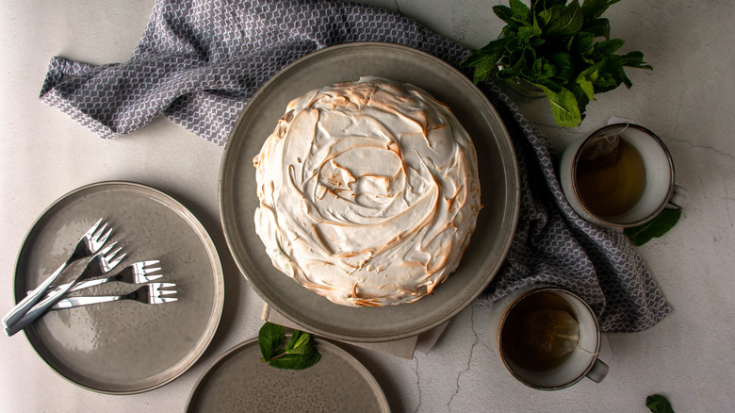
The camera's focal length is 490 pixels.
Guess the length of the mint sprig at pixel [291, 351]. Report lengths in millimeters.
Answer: Estimated 64 mm.
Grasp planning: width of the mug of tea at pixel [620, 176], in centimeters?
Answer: Probably around 9.4 cm.
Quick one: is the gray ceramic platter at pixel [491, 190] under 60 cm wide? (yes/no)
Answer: Yes.
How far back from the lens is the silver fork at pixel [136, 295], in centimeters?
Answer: Somewhere near 49.1 cm.
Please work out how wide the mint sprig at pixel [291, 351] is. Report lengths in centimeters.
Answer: Looks like 4.1 cm.
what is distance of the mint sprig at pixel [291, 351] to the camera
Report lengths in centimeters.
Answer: The depth is 48.8 cm.
